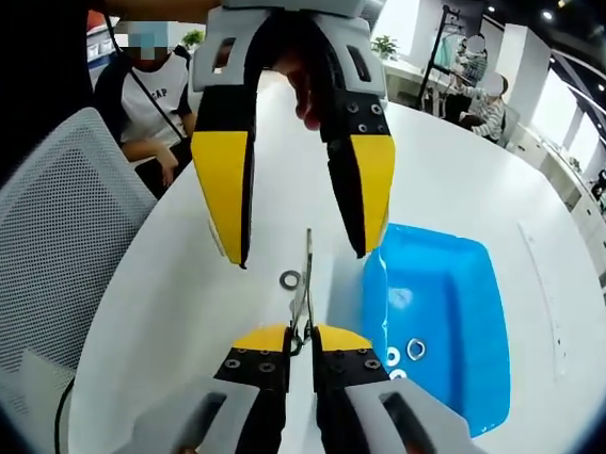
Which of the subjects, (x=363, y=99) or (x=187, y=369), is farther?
(x=187, y=369)

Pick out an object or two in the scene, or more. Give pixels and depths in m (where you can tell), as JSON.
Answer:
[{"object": "white table", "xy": [192, 322], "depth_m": 0.156}, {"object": "small silver ring washer", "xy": [290, 279]}, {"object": "shallow blue container", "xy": [447, 284], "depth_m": 0.192}]

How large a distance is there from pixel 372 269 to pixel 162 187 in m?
0.65

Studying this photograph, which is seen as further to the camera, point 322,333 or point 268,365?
point 322,333

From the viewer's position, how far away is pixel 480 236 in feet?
0.81

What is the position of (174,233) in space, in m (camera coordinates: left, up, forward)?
(0.135, -0.007, 0.209)

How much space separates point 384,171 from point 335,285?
0.13m

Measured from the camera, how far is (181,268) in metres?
0.19

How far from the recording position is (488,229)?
0.846 feet

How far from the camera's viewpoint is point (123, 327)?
0.14 metres

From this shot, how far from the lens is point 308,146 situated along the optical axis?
0.34 meters

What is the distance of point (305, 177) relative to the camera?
284mm

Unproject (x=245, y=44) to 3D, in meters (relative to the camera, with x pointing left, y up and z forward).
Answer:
(0.025, 0.080, 0.072)

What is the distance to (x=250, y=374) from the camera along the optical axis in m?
0.06

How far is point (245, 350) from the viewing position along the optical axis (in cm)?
7.8

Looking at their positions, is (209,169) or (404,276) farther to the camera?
(404,276)

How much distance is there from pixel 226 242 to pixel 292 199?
182 mm

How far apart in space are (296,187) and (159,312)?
0.20m
